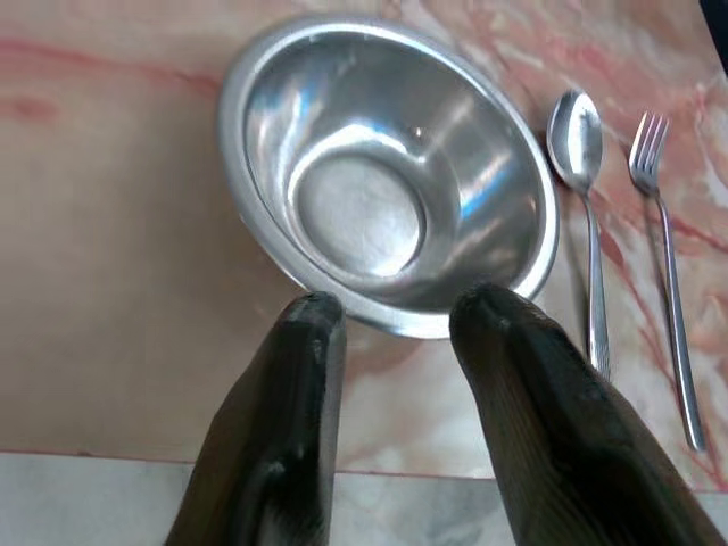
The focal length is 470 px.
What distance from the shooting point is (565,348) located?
0.072 metres

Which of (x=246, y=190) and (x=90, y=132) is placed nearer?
(x=246, y=190)

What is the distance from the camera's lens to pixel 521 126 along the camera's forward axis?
0.601 feet

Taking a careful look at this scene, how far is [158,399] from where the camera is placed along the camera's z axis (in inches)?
5.38

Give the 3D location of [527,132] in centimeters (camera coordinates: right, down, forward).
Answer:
(6.4, -5.7, 18.3)

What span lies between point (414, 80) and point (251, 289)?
10.5cm

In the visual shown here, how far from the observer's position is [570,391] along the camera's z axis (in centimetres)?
6.3

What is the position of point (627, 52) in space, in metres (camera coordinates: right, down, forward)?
(0.197, -0.169, 0.345)

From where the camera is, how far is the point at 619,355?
8.79 inches

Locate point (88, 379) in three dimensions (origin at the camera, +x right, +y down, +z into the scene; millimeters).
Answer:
(-80, 30, 132)

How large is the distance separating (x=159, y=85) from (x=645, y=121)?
0.295 meters

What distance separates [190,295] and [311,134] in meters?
0.076

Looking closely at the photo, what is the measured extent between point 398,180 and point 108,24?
0.130 m

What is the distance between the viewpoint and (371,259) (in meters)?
0.183

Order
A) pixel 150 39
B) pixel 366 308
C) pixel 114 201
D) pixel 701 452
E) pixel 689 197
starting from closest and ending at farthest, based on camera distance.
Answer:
pixel 366 308, pixel 114 201, pixel 150 39, pixel 701 452, pixel 689 197

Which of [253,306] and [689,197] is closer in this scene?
[253,306]

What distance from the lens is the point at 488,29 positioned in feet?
0.927

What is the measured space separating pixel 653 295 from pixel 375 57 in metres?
0.196

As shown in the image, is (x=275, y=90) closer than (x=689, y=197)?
Yes

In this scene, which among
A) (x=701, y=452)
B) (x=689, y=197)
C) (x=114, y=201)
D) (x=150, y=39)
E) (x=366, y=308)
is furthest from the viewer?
(x=689, y=197)

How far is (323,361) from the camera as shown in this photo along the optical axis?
7.2cm

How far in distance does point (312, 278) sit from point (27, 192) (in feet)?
0.319

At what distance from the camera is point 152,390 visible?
137 millimetres
